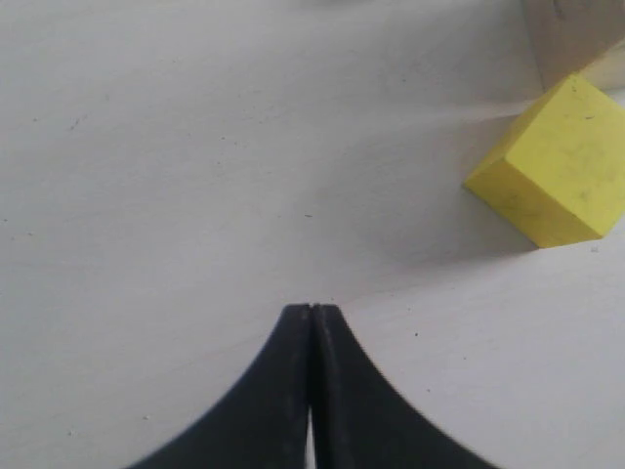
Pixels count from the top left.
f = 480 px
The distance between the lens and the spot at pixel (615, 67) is 10.4 in.
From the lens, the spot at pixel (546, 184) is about 9.2 in away.
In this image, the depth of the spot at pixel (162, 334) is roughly 10.8 in.
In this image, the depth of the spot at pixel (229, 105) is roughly 11.8 in.
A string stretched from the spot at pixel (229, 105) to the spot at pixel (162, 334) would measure 5.6 in.
